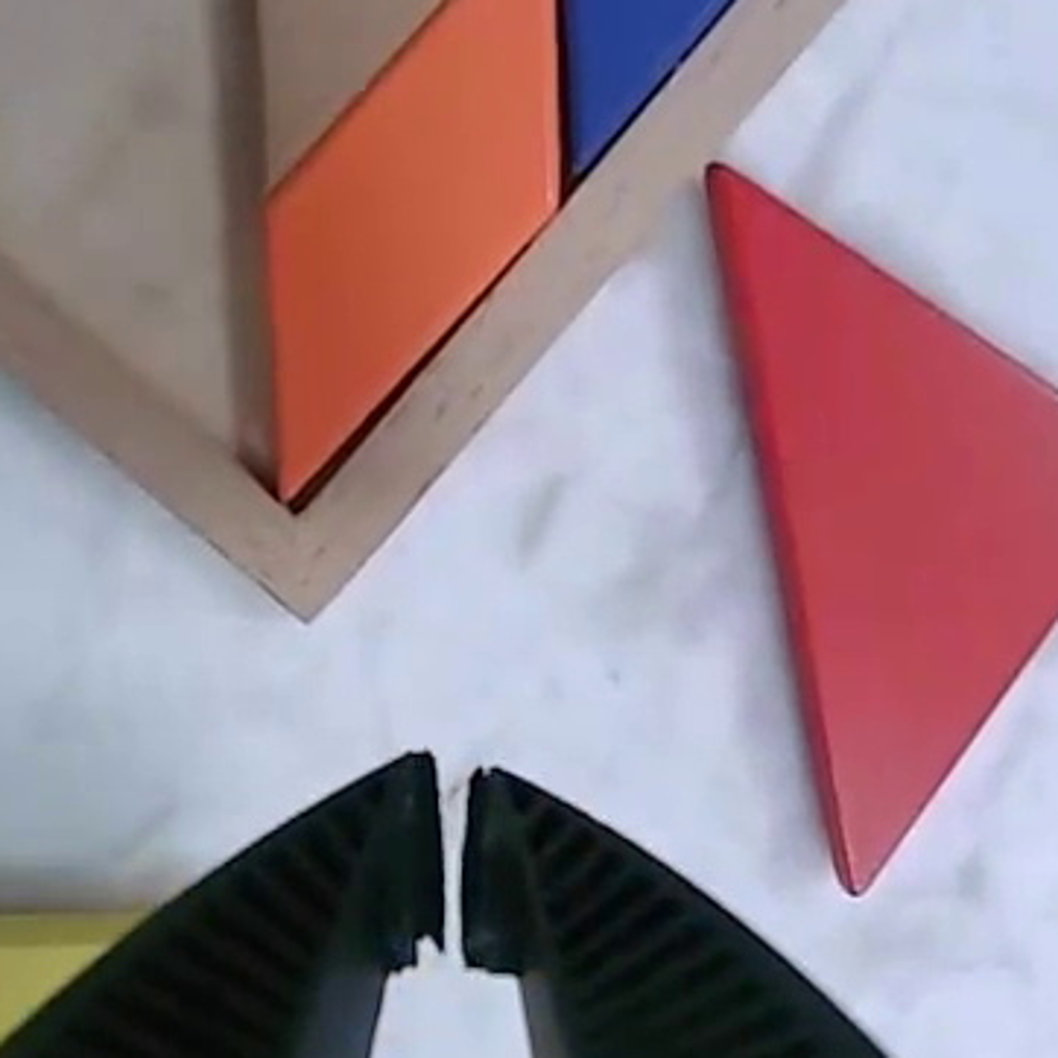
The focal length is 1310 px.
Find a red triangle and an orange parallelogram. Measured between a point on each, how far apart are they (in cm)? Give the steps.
Red triangle: at (945, 495), depth ≈ 16.9 cm
Orange parallelogram: at (425, 194), depth ≈ 15.5 cm
Offset in the image plane ≈ 7.4 cm
Depth offset = 16.9 - 15.5 = 1.4 cm
Total distance = √(offset in the image plane² + depth offset²) = √(7.4² + 1.4²) = 7.5 cm
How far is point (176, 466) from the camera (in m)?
0.16
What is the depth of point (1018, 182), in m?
0.17
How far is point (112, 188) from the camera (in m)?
0.16
